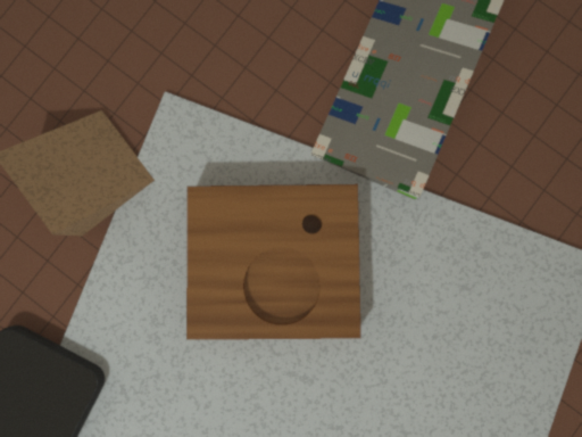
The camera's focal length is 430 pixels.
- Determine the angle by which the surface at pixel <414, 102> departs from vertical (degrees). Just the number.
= 80
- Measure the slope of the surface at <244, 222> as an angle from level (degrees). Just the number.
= 0
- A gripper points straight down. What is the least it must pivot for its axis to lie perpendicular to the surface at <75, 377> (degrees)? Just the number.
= 0
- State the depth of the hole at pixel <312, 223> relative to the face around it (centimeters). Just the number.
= 1.2
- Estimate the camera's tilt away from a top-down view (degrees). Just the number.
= 4
